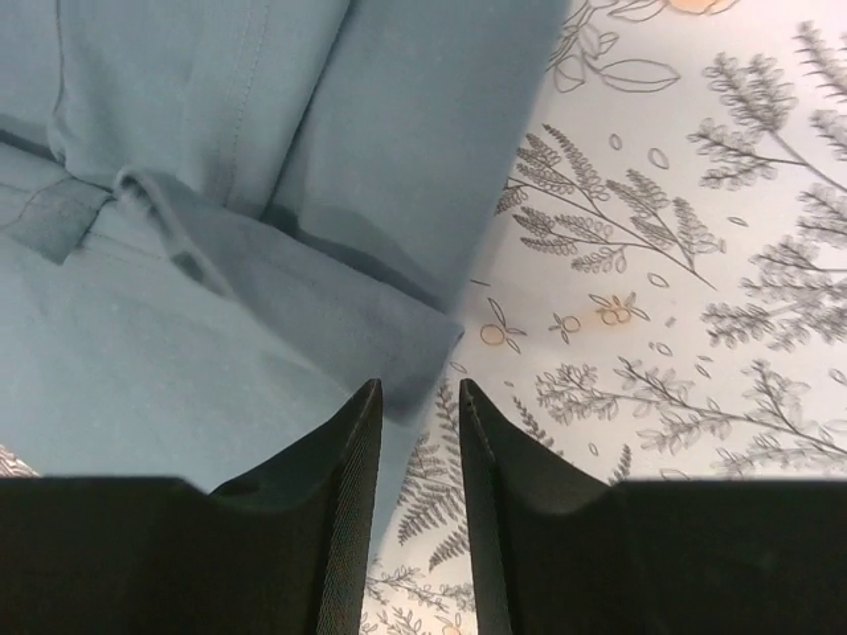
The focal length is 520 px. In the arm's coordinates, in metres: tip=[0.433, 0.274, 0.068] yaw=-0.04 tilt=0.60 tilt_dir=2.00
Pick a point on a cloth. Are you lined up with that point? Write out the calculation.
Cloth: pixel (180, 336)
Where the gripper would land if lowered vertically: (433, 369)
Offset right in the image ≈ -0.110 m
Offset up in the image ≈ -0.007 m (as if seen from straight overhead; perspective puts the point's pixel above the landing spot)
Image right, in the arm's axes = (cos(yaw), sin(yaw)) = (cos(-0.04), sin(-0.04)) = (0.999, -0.040)
Image up, in the arm's axes = (-sin(yaw), cos(yaw)) = (0.040, 0.999)
Move = offset right × image right + offset up × image up = -0.110 × (0.999, -0.040) + (-0.007) × (0.040, 0.999) = (-0.110, -0.003) m
Goal = tip + move = (0.433, 0.274) + (-0.110, -0.003) = (0.323, 0.271) m
Length of the move = √((-0.110)² + (-0.003)²) = 0.110 m
Lined up (within 0.02 m)? 0.110 ≥ 0.02, so no
